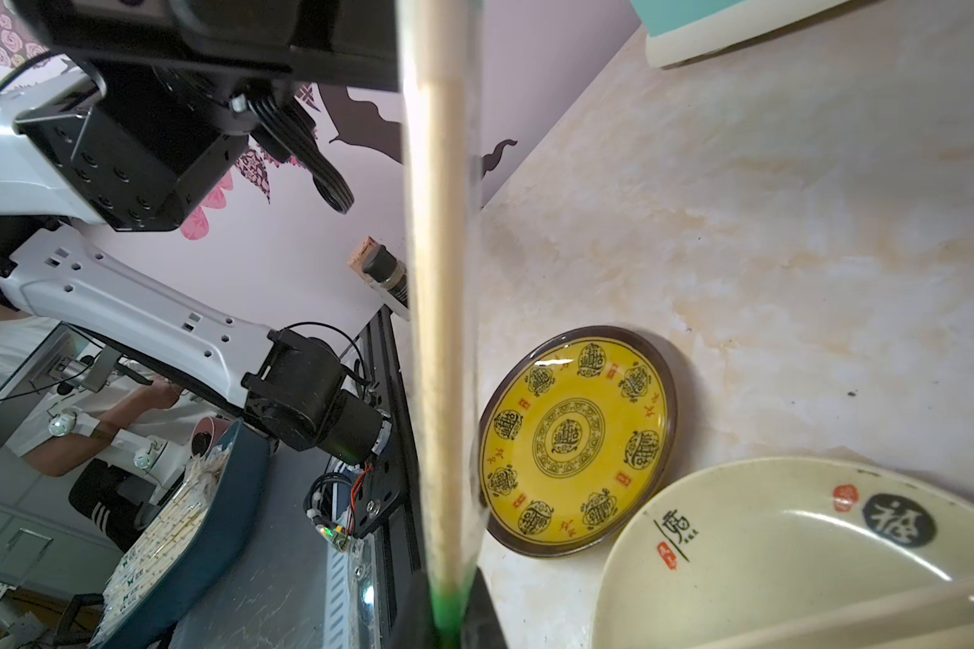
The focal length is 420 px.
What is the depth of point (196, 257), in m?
0.646
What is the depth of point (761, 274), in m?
0.243
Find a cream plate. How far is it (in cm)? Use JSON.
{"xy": [766, 542], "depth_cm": 17.2}
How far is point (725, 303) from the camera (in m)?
0.251
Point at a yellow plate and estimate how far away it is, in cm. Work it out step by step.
Pixel: (580, 415)
Edge pixels: (570, 553), (584, 327)
Size in the image = √((584 - 570)² + (553 - 327)²) = 226 px
True size ≈ 14.6 cm
Depth = focal length × true size / size in the image = 420 × 14.6 / 226 = 27.1 cm
